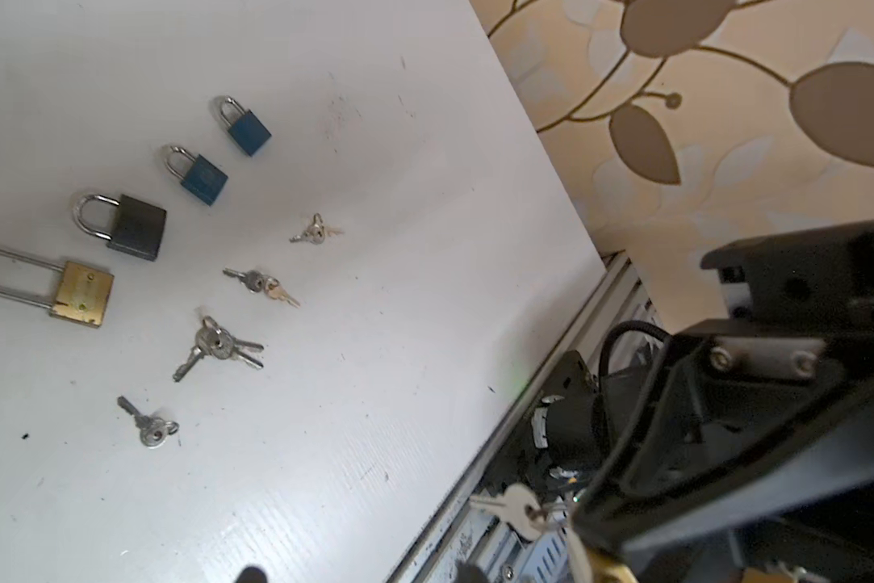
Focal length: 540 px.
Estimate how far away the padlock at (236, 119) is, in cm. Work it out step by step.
True size ~ 4.4 cm
Endpoints: (218, 101), (262, 145)
Apparent size = sqrt((262 - 218)**2 + (145 - 101)**2) = 62 px
Distance from the camera = focal length * true size / apparent size = 540 * 4.4 / 62 = 38.3 cm
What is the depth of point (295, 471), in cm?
36.0
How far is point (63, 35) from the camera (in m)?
0.340
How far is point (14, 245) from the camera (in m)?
0.295
